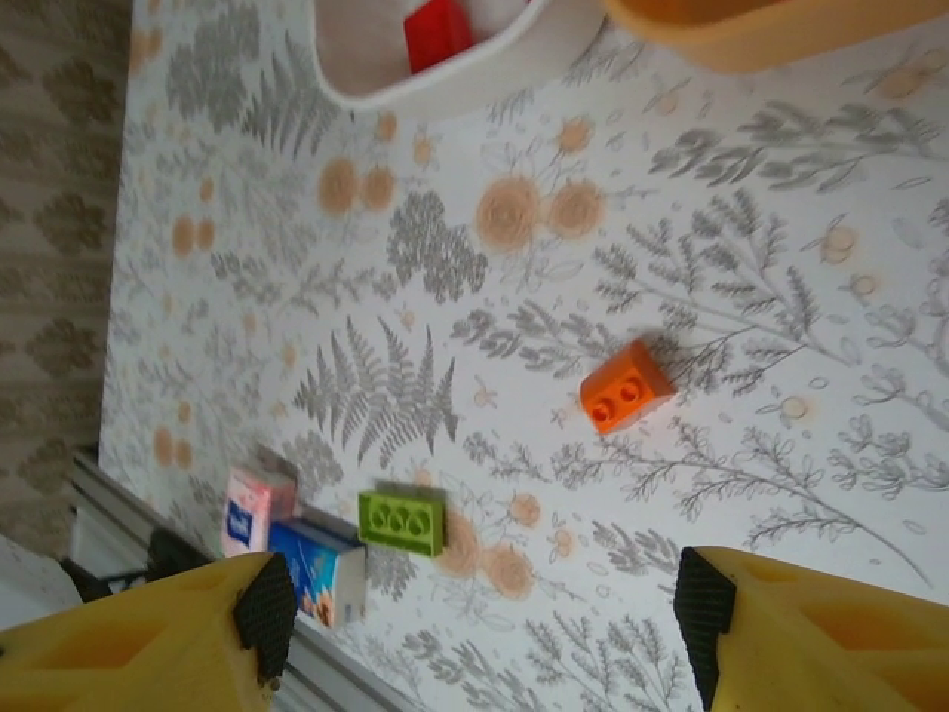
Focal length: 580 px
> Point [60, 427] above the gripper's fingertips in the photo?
yes
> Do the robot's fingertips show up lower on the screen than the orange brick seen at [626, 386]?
yes
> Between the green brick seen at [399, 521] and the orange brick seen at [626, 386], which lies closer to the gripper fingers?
orange brick
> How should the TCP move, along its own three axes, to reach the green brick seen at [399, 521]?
left 0.049 m; down 0.174 m; forward 0.214 m
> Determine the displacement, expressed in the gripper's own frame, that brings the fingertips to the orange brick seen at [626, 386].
right 0.063 m; down 0.045 m; forward 0.150 m
